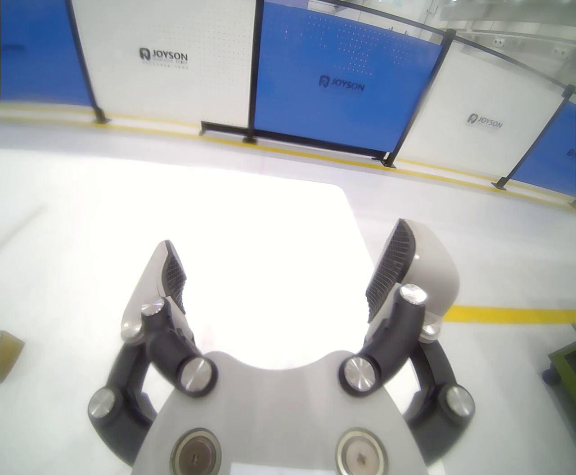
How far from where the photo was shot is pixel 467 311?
1094 millimetres

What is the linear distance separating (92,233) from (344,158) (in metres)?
2.17

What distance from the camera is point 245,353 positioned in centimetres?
25.1

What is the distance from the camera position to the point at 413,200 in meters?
1.83

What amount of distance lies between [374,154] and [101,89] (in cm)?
264.2

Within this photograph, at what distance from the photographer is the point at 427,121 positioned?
1.96 metres

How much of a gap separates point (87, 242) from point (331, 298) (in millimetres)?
386

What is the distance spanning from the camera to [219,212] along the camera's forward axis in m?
0.42

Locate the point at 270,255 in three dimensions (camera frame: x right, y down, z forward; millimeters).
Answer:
(-23, 44, 363)

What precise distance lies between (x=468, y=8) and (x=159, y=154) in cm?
274.9

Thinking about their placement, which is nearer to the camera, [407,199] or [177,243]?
[177,243]

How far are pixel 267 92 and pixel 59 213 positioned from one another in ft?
6.18

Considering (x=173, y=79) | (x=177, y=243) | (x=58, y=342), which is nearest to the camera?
(x=58, y=342)

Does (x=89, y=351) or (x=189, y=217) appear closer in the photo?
(x=89, y=351)

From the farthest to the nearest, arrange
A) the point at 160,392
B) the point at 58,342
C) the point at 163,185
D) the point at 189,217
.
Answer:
the point at 163,185 > the point at 189,217 > the point at 58,342 > the point at 160,392

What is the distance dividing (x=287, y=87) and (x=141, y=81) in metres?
1.26

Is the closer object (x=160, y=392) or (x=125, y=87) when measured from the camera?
(x=160, y=392)

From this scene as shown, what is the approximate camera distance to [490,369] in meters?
0.90

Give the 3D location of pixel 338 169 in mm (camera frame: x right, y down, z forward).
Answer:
(494, -548, 1998)

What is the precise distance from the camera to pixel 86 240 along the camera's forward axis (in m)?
0.33

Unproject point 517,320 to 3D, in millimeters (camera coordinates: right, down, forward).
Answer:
(1291, 506, 1097)

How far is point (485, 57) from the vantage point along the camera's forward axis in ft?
5.25

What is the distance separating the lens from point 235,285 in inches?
12.31
